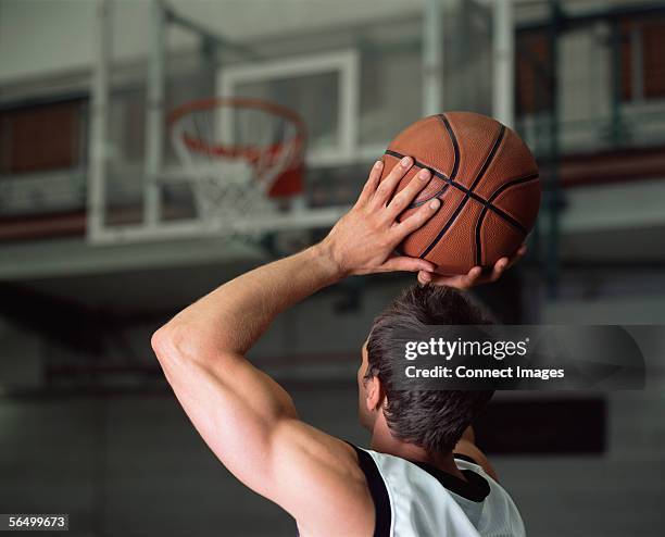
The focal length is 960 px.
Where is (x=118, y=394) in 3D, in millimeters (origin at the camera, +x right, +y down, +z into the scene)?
(-1761, 1035, 7918)

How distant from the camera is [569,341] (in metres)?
1.69

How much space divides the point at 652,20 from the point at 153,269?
351 cm

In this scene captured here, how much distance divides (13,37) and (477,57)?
425 cm

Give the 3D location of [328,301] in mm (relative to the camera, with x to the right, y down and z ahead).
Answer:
(-29, 254, 7363)

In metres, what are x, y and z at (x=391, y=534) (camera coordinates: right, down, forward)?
(0.08, 0.34, 1.24)

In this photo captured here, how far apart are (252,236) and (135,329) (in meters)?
3.46

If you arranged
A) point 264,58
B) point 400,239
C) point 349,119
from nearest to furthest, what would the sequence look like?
point 400,239
point 349,119
point 264,58

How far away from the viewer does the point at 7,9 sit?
757 cm

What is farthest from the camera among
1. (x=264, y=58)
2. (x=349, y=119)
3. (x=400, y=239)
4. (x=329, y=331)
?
(x=329, y=331)

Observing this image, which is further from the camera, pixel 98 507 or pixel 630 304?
pixel 98 507

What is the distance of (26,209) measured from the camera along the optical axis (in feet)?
22.5

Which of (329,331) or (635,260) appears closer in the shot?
(635,260)

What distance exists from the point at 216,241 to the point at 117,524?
326cm

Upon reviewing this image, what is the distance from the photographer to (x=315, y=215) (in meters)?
4.61

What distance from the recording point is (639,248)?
5816 mm

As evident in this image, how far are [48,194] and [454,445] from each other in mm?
6212

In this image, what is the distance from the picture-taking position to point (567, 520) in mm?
6492

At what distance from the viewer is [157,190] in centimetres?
493

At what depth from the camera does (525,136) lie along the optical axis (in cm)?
521

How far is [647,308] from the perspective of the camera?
6.10 m

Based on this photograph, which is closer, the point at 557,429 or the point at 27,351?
the point at 557,429

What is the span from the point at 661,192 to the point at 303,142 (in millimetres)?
1827
